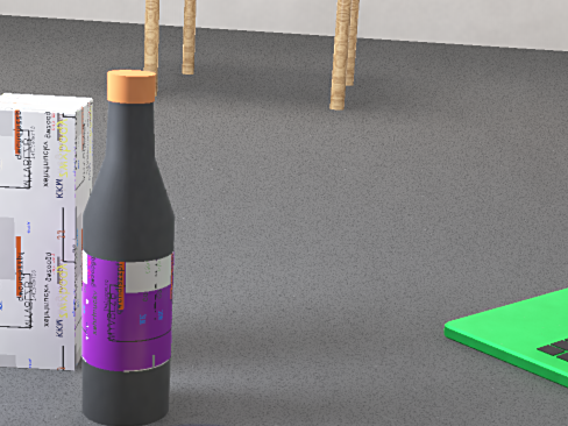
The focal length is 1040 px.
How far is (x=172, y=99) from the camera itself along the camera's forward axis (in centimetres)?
206.9

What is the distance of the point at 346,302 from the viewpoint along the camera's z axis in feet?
3.13

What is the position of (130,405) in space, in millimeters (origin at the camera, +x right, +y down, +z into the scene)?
(-101, 127, 682)

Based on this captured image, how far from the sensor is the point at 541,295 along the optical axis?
3.298 ft

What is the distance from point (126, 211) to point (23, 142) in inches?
4.73

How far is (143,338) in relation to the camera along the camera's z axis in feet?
2.21

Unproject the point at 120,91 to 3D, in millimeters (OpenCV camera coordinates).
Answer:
(-102, -76, 645)

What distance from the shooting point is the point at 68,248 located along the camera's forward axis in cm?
74.4

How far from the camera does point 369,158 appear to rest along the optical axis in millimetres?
1601

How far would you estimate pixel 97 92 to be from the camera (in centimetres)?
210.3

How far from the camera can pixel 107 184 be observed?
656 millimetres

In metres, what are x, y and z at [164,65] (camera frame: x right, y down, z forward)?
(-0.299, -0.368, 2.594)

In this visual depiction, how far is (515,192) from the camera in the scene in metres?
1.43
